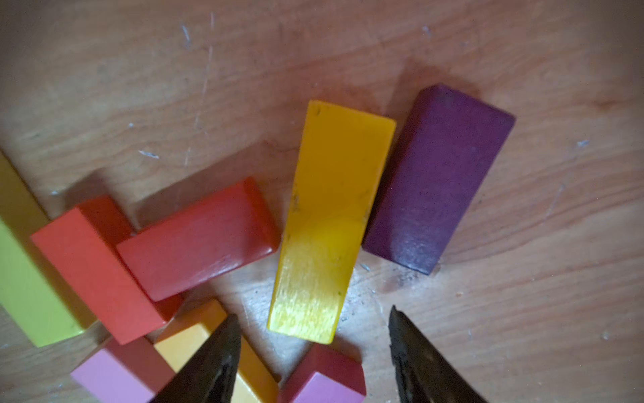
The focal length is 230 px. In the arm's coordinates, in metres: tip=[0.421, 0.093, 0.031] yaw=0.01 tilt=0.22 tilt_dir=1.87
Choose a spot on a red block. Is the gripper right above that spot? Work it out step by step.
Red block: pixel (79, 239)
Going straight down, the gripper lands at: (317, 324)
Error right in the picture: about -0.101 m
Error up in the picture: about 0.032 m
Picture right, in the arm's axes = (cos(yaw), sin(yaw)) = (cos(0.01), sin(0.01)) = (1.000, 0.010)
Picture up, in the arm's axes = (-sin(yaw), cos(yaw)) = (-0.010, 1.000)
Move = error right * picture right + error up * picture up = -0.101 * (1.000, 0.010) + 0.032 * (-0.010, 1.000) = (-0.101, 0.031) m
New position = tip + move = (0.421, 0.093) + (-0.101, 0.031) = (0.320, 0.124) m
Length of the move = sqrt((-0.101)^2 + 0.031^2) = 0.106 m
Lined up (within 0.02 m)? 0.106 >= 0.02, so no
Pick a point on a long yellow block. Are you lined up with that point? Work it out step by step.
Long yellow block: pixel (347, 136)
Going straight down, the gripper lands at: (317, 324)
Error right in the picture: about 0.010 m
Error up in the picture: about 0.073 m
Picture right, in the arm's axes = (cos(yaw), sin(yaw)) = (cos(0.01), sin(0.01)) = (1.000, 0.010)
Picture up, in the arm's axes = (-sin(yaw), cos(yaw)) = (-0.010, 1.000)
Move = error right * picture right + error up * picture up = 0.010 * (1.000, 0.010) + 0.073 * (-0.010, 1.000) = (0.009, 0.073) m
New position = tip + move = (0.421, 0.093) + (0.009, 0.073) = (0.430, 0.166) m
Length of the move = sqrt(0.009^2 + 0.073^2) = 0.074 m
Lined up (within 0.02 m)? 0.074 >= 0.02, so no
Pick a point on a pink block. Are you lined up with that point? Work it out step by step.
Pink block: pixel (327, 378)
Going straight down, the gripper lands at: (317, 324)
Error right in the picture: about 0.005 m
Error up in the picture: about -0.030 m
Picture right, in the arm's axes = (cos(yaw), sin(yaw)) = (cos(0.01), sin(0.01)) = (1.000, 0.010)
Picture up, in the arm's axes = (-sin(yaw), cos(yaw)) = (-0.010, 1.000)
Move = error right * picture right + error up * picture up = 0.005 * (1.000, 0.010) + (-0.030) * (-0.010, 1.000) = (0.005, -0.030) m
New position = tip + move = (0.421, 0.093) + (0.005, -0.030) = (0.426, 0.063) m
Length of the move = sqrt(0.005^2 + (-0.030)^2) = 0.030 m
Lined up (within 0.02 m)? 0.030 >= 0.02, so no
